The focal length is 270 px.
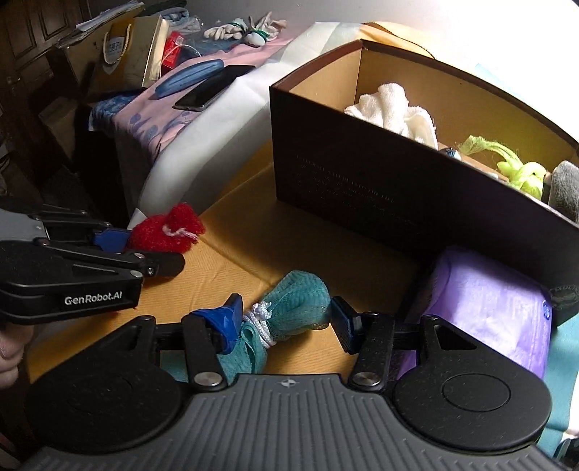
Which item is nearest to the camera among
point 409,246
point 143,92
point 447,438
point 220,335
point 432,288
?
point 447,438

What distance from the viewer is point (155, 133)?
0.367 m

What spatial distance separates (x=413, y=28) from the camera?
1.271ft

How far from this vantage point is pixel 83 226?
152mm

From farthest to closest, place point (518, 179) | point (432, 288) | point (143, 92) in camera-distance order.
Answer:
point (143, 92)
point (518, 179)
point (432, 288)

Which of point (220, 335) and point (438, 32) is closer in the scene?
point (220, 335)

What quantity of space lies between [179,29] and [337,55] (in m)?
0.624

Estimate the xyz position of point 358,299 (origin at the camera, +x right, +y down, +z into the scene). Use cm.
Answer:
(5.0, 4.7, 18.9)

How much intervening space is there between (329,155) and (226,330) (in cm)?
12.3

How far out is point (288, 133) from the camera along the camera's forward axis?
177 mm

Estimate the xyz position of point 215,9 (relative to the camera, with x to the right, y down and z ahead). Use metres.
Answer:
(-0.241, -0.725, 0.616)

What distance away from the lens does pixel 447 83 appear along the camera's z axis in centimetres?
24.4

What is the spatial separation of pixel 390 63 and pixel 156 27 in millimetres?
523

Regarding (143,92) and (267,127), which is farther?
(143,92)

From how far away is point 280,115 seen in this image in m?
0.169

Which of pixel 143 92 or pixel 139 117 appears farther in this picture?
pixel 143 92

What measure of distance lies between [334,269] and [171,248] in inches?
4.89

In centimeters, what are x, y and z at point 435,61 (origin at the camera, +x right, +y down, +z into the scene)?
(17.1, -20.4, 23.4)

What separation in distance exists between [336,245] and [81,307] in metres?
0.183

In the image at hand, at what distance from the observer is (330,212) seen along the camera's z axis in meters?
0.218

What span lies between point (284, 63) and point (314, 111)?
1.043 feet

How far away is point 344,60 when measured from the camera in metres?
0.246

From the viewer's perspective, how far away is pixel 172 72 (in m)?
0.469
